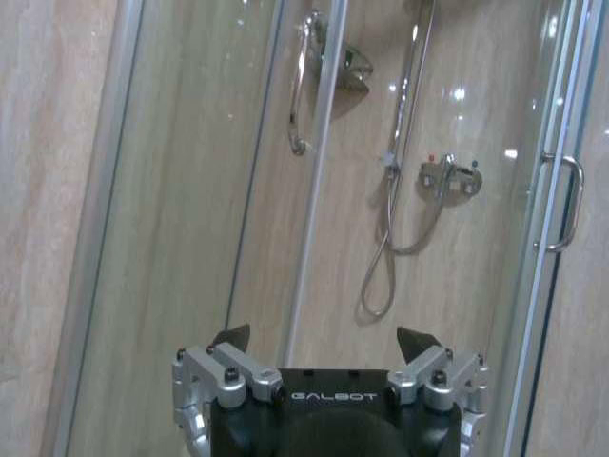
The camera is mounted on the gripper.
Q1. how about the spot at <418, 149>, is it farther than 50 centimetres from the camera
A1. yes

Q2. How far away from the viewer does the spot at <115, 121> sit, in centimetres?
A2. 58.0

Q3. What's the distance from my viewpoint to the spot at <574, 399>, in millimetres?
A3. 841

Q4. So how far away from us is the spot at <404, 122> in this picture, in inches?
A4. 43.2

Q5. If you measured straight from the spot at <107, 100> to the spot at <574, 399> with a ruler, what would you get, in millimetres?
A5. 1247

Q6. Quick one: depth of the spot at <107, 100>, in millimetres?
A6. 567

